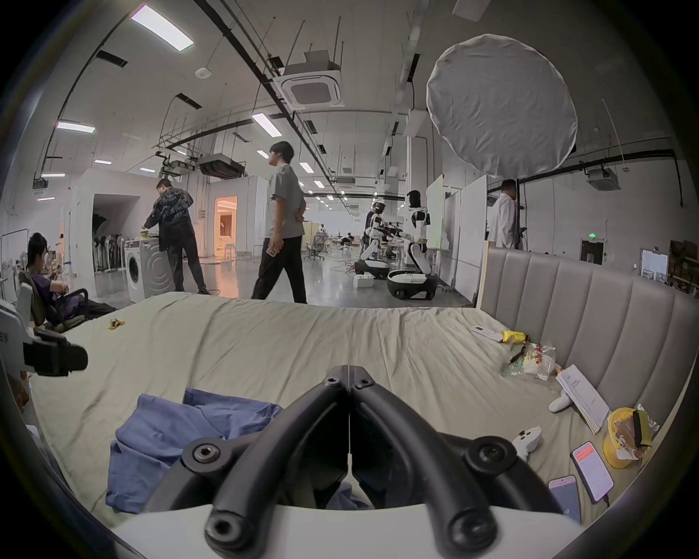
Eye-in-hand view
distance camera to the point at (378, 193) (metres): 7.12
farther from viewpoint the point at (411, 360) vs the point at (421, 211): point at (421, 211)
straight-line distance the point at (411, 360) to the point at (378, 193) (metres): 7.44
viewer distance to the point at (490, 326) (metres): 0.76
